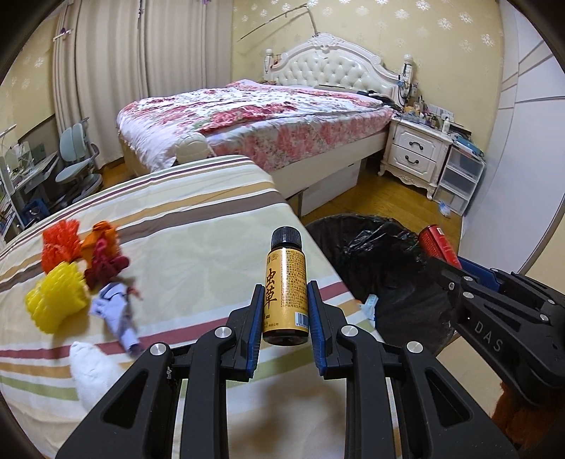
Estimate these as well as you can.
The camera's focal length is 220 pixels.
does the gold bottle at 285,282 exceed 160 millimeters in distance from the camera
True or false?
false
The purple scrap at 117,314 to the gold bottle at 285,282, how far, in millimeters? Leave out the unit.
130
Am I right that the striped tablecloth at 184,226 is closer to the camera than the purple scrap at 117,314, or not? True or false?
false
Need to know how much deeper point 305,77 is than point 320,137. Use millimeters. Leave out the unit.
1079
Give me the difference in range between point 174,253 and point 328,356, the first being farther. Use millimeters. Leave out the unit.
124
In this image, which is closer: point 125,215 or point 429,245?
point 429,245
